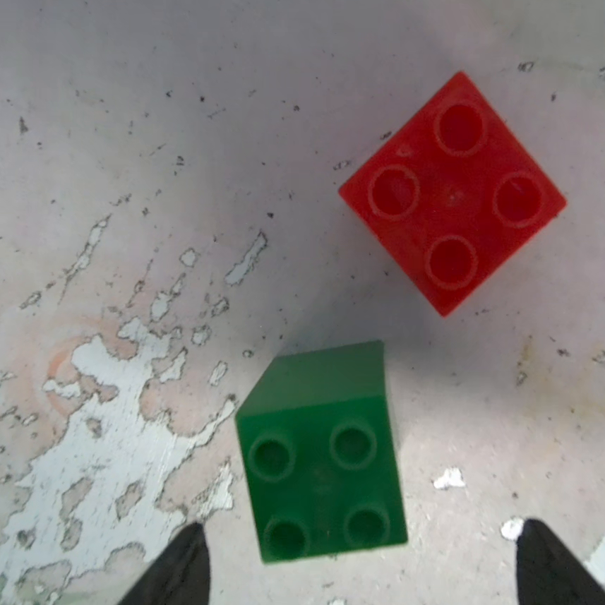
Which side of the green brick near 314,425, right or left as the camera sees it, would you poke so that it slides closer to the red square?
A) left
B) right
-> A
From the camera's view, the space between the red square and the green brick near 314,425 lies on which side of the green brick near 314,425, right or left?
A) right
B) left
-> A
In top-left-origin pixel coordinates, is the y of the red square minus the y of the green brick near 314,425 negative or positive?
A) negative
B) positive
-> A
